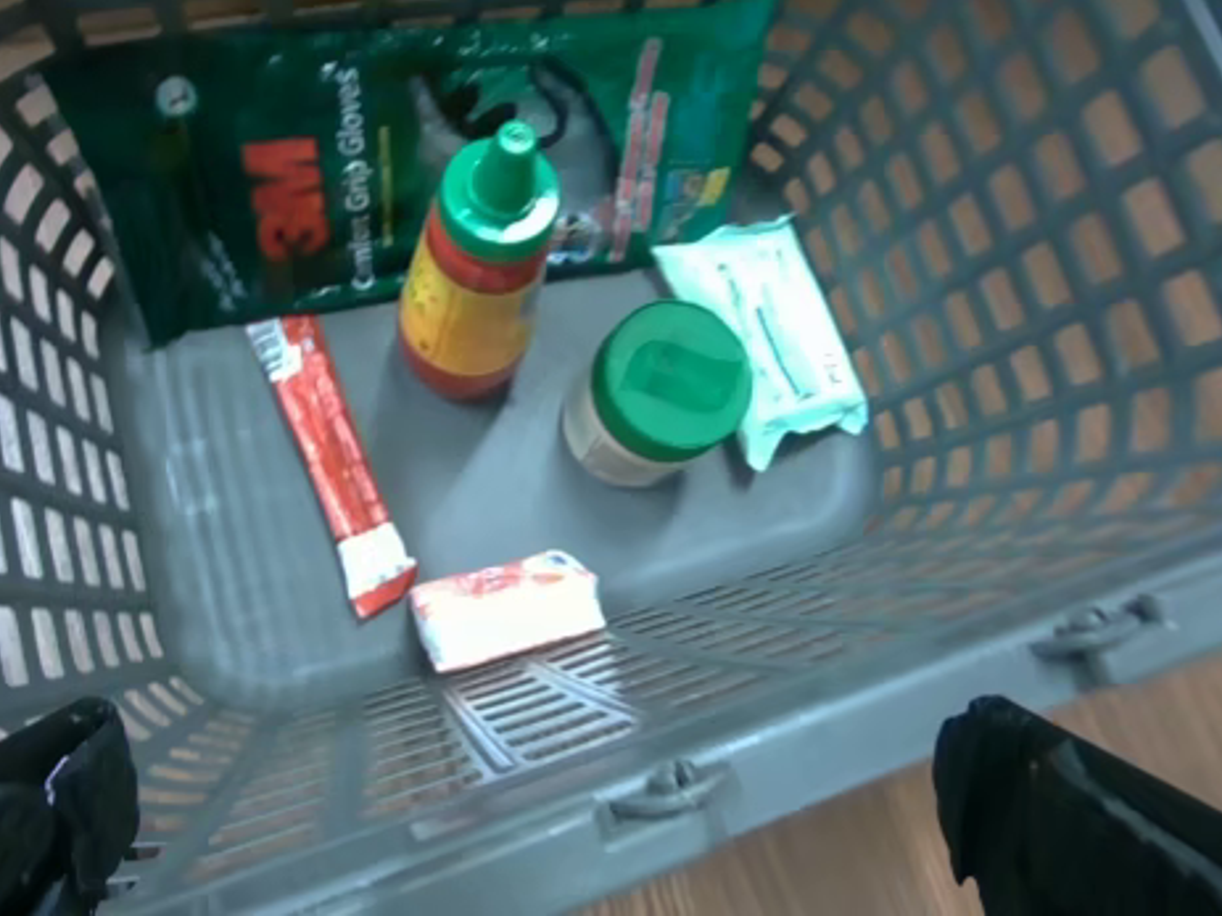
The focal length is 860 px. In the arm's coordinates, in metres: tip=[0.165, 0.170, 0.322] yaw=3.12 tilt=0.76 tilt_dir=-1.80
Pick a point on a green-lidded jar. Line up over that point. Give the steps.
Green-lidded jar: at (655, 405)
Going straight down, the gripper lands at: (428, 707)
Error right in the picture ~ 0.087 m
Error up in the picture ~ 0.119 m
Picture right, in the arm's axes = (cos(yaw), sin(yaw)) = (cos(3.12), sin(3.12)) = (-1.000, 0.022)
Picture up, in the arm's axes = (-sin(yaw), cos(yaw)) = (-0.022, -1.000)
Move = error right * picture right + error up * picture up = 0.087 * (-1.000, 0.022) + 0.119 * (-0.022, -1.000) = (-0.090, -0.117) m
Target = tip + move = (0.165, 0.170) + (-0.090, -0.117) = (0.075, 0.053) m
Length of the move = sqrt((-0.090)**2 + (-0.117)**2) = 0.148 m
Lined up already (within 0.02 m)? 0.148 >= 0.02, so no
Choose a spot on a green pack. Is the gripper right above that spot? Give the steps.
Green pack: at (267, 138)
Going straight down, the gripper lands at: (428, 707)
Error right in the picture ~ -0.074 m
Error up in the picture ~ 0.215 m
Picture right, in the arm's axes = (cos(yaw), sin(yaw)) = (cos(3.12), sin(3.12)) = (-1.000, 0.022)
Picture up, in the arm's axes = (-sin(yaw), cos(yaw)) = (-0.022, -1.000)
Move = error right * picture right + error up * picture up = -0.074 * (-1.000, 0.022) + 0.215 * (-0.022, -1.000) = (0.069, -0.217) m
Target = tip + move = (0.165, 0.170) + (0.069, -0.217) = (0.234, -0.047) m
Length of the move = sqrt(0.069**2 + (-0.217)**2) = 0.228 m
Lined up (within 0.02 m)? 0.228 >= 0.02, so no
